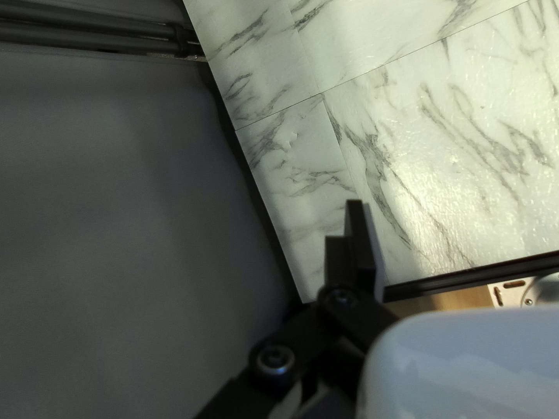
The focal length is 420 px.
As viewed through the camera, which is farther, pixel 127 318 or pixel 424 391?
pixel 127 318

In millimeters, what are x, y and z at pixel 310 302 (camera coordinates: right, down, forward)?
(53, 156, 703)

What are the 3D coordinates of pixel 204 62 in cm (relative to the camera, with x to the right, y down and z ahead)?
(-11.7, -23.2, 67.8)

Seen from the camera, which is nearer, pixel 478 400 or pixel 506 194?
pixel 478 400

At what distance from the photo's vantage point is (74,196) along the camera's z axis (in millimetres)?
455

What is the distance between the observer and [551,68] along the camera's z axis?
1.571 ft

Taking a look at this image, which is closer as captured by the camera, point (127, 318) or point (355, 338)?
point (355, 338)

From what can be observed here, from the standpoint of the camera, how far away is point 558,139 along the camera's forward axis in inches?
19.41

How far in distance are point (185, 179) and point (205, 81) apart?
18.8 centimetres

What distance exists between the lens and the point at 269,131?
0.659 m

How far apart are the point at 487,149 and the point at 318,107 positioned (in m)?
0.241

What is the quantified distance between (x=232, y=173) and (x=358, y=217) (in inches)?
22.41

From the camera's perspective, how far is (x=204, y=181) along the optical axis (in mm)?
625

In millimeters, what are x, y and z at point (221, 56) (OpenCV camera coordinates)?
(-88, -235, 661)

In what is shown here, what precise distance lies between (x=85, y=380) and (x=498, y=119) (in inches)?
21.64

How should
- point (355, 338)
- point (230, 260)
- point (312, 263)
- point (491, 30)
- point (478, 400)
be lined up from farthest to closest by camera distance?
1. point (312, 263)
2. point (230, 260)
3. point (491, 30)
4. point (355, 338)
5. point (478, 400)

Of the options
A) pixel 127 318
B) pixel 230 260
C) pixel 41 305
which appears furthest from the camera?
pixel 230 260

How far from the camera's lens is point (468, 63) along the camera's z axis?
516 millimetres

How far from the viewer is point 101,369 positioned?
0.424m

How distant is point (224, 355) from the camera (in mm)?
558

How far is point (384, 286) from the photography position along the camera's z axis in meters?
0.641

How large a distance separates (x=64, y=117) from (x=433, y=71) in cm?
44.3

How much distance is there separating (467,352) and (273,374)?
0.040 meters
